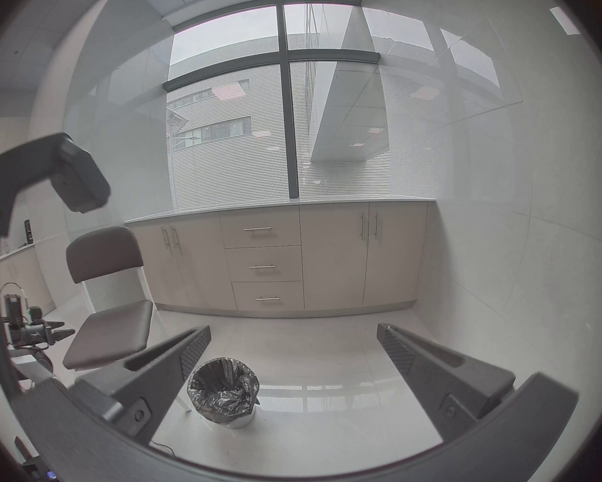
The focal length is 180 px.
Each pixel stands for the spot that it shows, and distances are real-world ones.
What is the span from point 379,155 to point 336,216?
0.735 m

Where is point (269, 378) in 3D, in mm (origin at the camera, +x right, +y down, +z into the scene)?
(-149, 685, 739)

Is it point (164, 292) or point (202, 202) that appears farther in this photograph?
point (202, 202)

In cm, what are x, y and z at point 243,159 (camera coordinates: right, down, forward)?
(-46.6, -67.2, 133.1)

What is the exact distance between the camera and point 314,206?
0.907 meters

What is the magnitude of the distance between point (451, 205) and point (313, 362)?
1.092 meters

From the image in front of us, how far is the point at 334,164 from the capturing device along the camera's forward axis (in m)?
1.276

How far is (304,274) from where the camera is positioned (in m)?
1.022

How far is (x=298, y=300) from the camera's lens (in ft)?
3.533

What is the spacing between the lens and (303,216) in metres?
0.923

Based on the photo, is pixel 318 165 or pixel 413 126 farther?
pixel 318 165

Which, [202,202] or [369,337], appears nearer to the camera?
[369,337]

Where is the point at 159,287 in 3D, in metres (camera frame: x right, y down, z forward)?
(-1.060, 0.359, 1.078)

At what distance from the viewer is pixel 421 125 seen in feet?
2.794

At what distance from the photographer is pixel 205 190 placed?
1411 millimetres

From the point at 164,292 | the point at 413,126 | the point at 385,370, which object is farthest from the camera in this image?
the point at 164,292

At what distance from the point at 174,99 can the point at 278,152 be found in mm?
1187

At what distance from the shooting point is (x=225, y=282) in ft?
3.436

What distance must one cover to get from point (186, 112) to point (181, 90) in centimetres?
24.1

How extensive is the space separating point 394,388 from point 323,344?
1.483 ft

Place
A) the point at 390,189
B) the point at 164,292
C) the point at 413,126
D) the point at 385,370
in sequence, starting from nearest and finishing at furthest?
the point at 385,370, the point at 413,126, the point at 164,292, the point at 390,189

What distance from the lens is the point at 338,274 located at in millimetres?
1020

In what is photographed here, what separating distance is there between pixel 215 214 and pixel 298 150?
0.779 m
